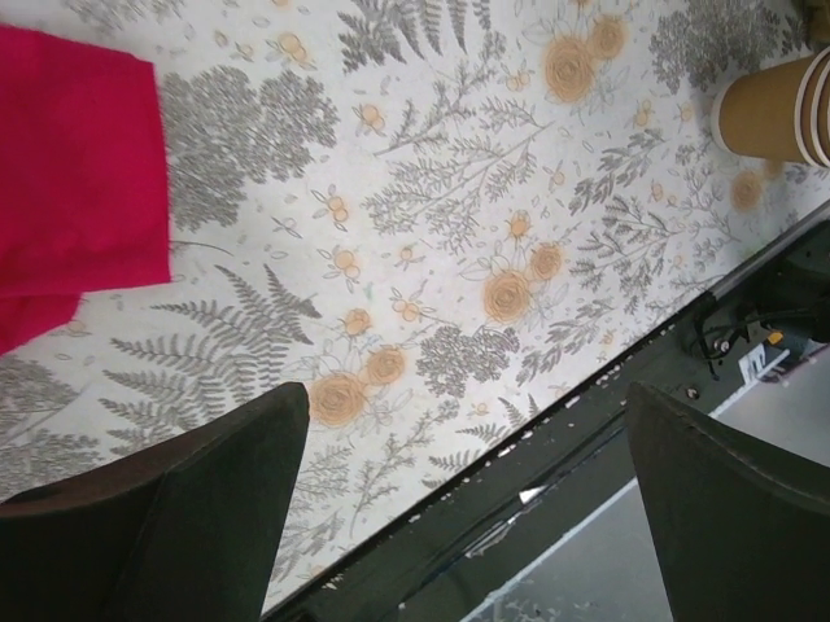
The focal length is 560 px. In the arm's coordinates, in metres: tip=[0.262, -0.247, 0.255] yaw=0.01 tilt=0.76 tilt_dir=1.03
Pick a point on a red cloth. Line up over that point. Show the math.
Red cloth: at (44, 143)
Going straight down, the gripper lands at: (306, 265)
Error right in the picture ≈ -0.126 m
Error up in the picture ≈ 0.072 m
Picture right, in the arm's axes = (cos(yaw), sin(yaw)) = (cos(0.01), sin(0.01)) = (1.000, 0.010)
Picture up, in the arm's axes = (-sin(yaw), cos(yaw)) = (-0.010, 1.000)
Move = error right × picture right + error up × picture up = -0.126 × (1.000, 0.010) + 0.072 × (-0.010, 1.000) = (-0.127, 0.071) m
New position = tip + move = (0.262, -0.247) + (-0.127, 0.071) = (0.135, -0.176) m
Length of the move = √((-0.127)² + 0.071²) = 0.145 m
Lined up to begin with (within 0.02 m)? 0.145 ≥ 0.02, so no
